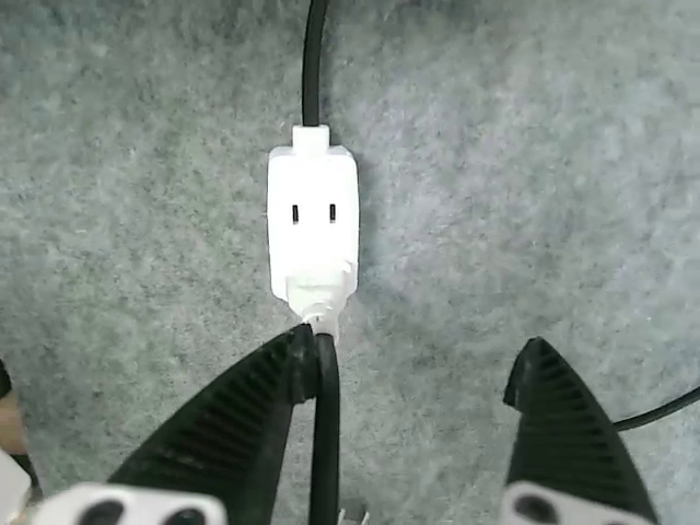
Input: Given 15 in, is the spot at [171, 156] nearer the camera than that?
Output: Yes.
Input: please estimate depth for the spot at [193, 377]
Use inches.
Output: 8.0
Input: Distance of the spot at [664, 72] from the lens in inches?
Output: 6.6
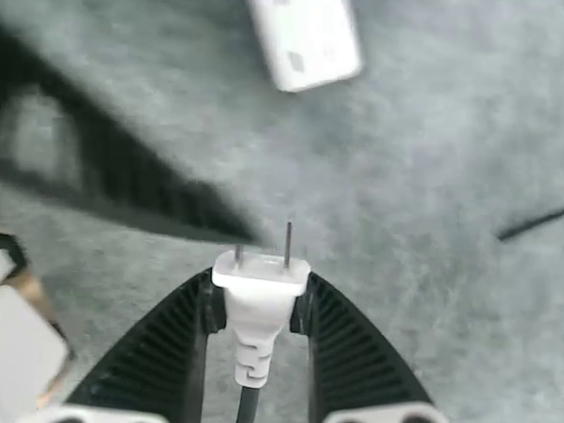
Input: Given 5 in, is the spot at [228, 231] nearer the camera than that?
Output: No.
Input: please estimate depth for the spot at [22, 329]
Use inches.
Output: 6.9
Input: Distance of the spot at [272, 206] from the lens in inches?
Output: 7.7
